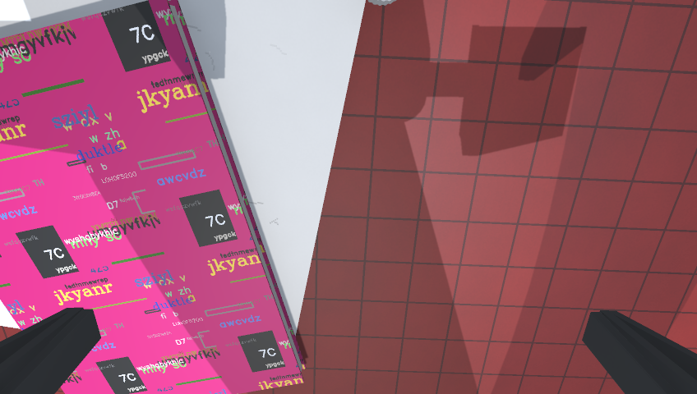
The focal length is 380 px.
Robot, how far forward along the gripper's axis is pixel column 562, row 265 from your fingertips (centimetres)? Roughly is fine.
9 centimetres.

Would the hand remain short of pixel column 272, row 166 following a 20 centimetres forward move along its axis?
No.

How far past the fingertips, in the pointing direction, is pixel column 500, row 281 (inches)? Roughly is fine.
3 inches.

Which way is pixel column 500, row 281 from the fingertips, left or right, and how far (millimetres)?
Right: 75 millimetres.

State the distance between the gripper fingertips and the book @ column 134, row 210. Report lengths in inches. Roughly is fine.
5 inches.

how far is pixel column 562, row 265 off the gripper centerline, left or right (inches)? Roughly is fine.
Right: 4 inches.

